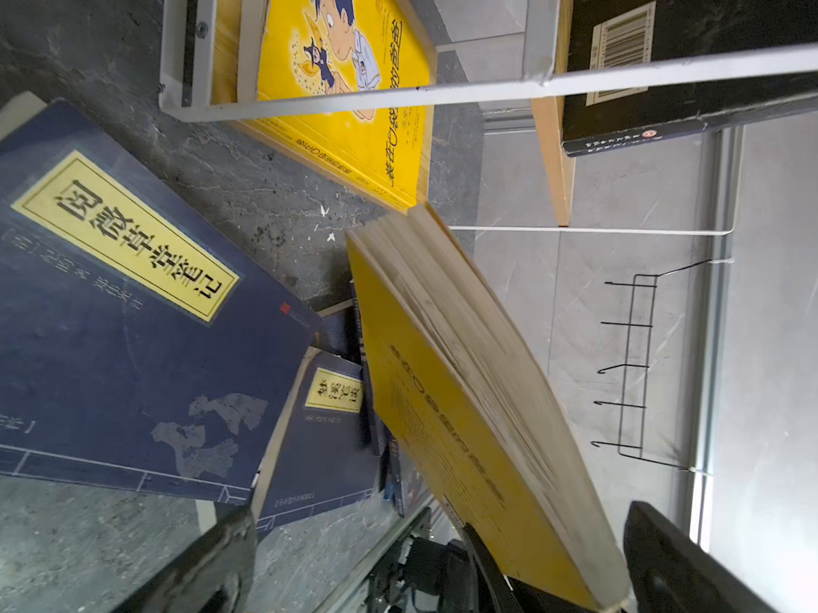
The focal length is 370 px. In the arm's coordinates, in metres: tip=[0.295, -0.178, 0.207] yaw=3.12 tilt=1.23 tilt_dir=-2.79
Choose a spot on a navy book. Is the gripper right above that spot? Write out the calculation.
Navy book: pixel (107, 340)
Where the gripper would land: (36, 427)
Error right in the picture: about 0.025 m
Error up in the picture: about 0.032 m
Picture right, in the arm's axes = (cos(yaw), sin(yaw)) = (cos(3.12), sin(3.12)) = (-1.000, 0.022)
Picture up, in the arm's axes = (-sin(yaw), cos(yaw)) = (-0.022, -1.000)
Move = error right * picture right + error up * picture up = 0.025 * (-1.000, 0.022) + 0.032 * (-0.022, -1.000) = (-0.026, -0.031) m
Target = tip + move = (0.295, -0.178) + (-0.026, -0.031) = (0.269, -0.209) m
Length of the move = sqrt((-0.026)^2 + (-0.031)^2) = 0.040 m
Lined up (within 0.02 m)? 0.040 >= 0.02, so no
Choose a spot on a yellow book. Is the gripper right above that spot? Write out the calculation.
Yellow book: pixel (307, 47)
Where the gripper would land: (36, 427)
Error right in the picture: about 0.121 m
Error up in the picture: about 0.191 m
Picture right, in the arm's axes = (cos(yaw), sin(yaw)) = (cos(3.12), sin(3.12)) = (-1.000, 0.022)
Picture up, in the arm's axes = (-sin(yaw), cos(yaw)) = (-0.022, -1.000)
Move = error right * picture right + error up * picture up = 0.121 * (-1.000, 0.022) + 0.191 * (-0.022, -1.000) = (-0.125, -0.188) m
Target = tip + move = (0.295, -0.178) + (-0.125, -0.188) = (0.170, -0.366) m
Length of the move = sqrt((-0.125)^2 + (-0.188)^2) = 0.226 m
Lined up (within 0.02 m)? 0.226 >= 0.02, so no
